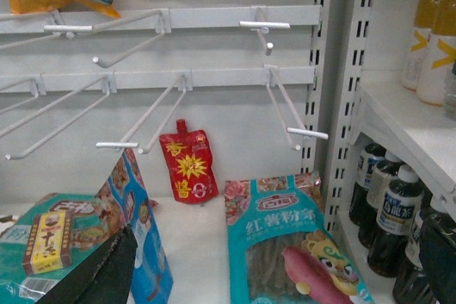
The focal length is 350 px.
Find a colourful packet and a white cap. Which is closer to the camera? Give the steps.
Colourful packet: pixel (186, 149), depth ≈ 68.5 cm
White cap: pixel (405, 173), depth ≈ 53.7 cm
Depths: 53.7 < 68.5
Answer: white cap
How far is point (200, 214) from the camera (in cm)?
69.8
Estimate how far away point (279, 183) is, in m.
0.719
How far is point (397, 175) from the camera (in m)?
0.551
